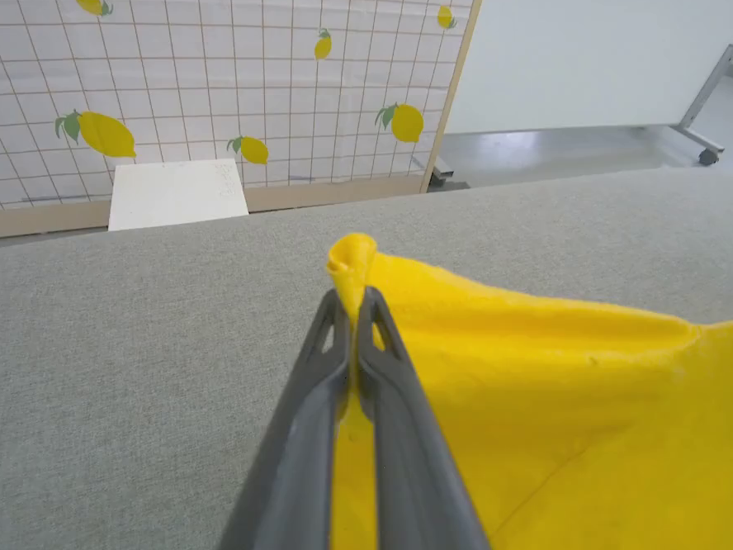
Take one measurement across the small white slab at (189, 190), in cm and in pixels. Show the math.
True size ≈ 22.1 cm
Opposite edges: (112, 198), (241, 185)
Size in pixels = sqrt((241 - 112)^2 + (198 - 185)^2) = 130 px
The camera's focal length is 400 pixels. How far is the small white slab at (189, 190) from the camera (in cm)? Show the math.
Distance from the camera = focal length * true size / size in pixels = 400 * 22.1 / 130 = 68.0 cm
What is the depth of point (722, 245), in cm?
38.8
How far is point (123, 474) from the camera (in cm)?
18.8
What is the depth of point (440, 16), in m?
0.737
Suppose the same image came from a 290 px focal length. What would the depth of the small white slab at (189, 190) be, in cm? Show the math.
Distance from the camera = focal length * true size / size in pixels = 290 * 22.1 / 130 = 49.3 cm
